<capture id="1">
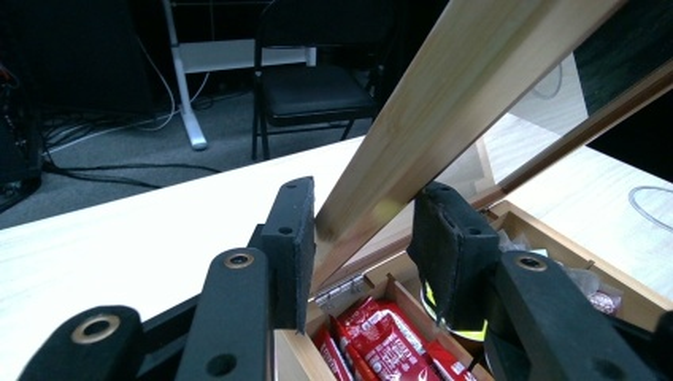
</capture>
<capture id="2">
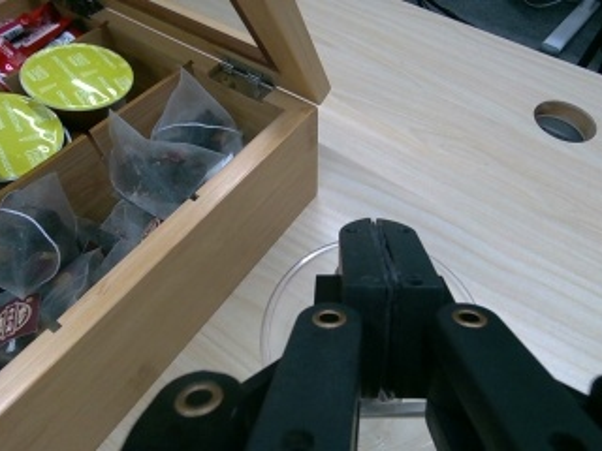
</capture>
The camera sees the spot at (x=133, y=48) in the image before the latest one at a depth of 1.46 metres.
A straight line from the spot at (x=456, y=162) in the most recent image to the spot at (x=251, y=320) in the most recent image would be 0.18 metres long.
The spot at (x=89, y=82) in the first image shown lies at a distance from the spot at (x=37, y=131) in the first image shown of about 0.32 metres.
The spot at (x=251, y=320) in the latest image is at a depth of 0.23 metres.
